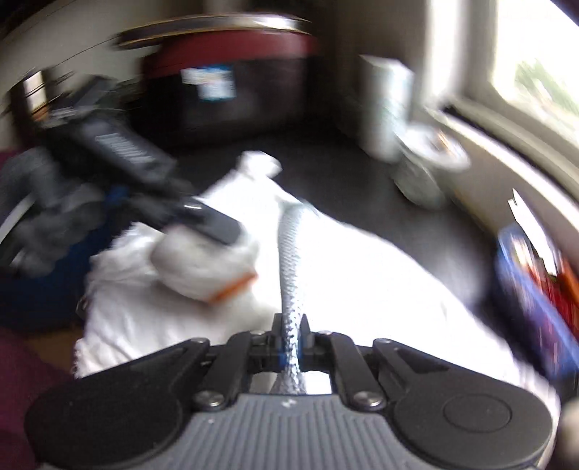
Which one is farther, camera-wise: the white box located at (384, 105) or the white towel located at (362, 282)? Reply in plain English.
The white box.
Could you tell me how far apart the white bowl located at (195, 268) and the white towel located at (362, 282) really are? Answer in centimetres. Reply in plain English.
I'd say 15.6 cm.
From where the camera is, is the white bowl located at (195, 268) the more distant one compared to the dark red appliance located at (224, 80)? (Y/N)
N
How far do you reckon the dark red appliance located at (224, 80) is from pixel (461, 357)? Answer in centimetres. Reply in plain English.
I'd say 52.2 cm.
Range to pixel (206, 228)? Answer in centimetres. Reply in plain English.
That's 17.6 cm.
